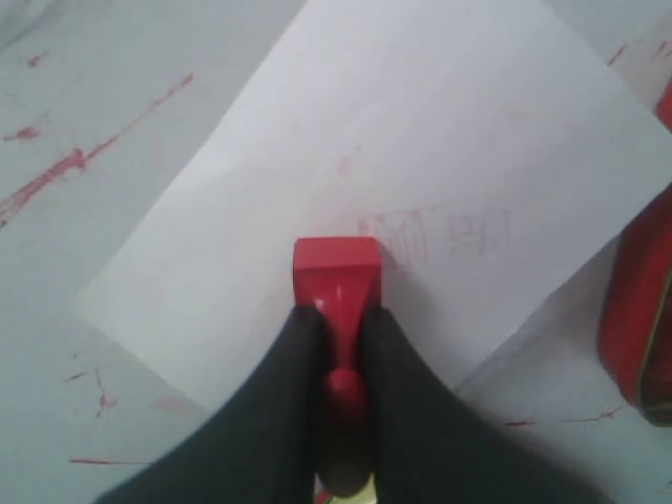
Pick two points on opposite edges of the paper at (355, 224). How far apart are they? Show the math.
Actual span ~ 15.4 cm
Edges: (186, 394), (558, 22)
Apparent span = sqrt((558 - 186)**2 + (394 - 22)**2) = 526 px
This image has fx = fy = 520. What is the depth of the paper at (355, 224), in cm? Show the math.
Distance = focal length * actual span / apparent span = 520 * 15.4 / 526 = 15.2 cm
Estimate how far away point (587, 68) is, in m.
0.147
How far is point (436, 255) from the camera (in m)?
0.158
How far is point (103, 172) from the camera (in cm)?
13.7
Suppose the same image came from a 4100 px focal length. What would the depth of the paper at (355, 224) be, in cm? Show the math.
Distance = focal length * actual span / apparent span = 4100 * 15.4 / 526 = 120.0 cm
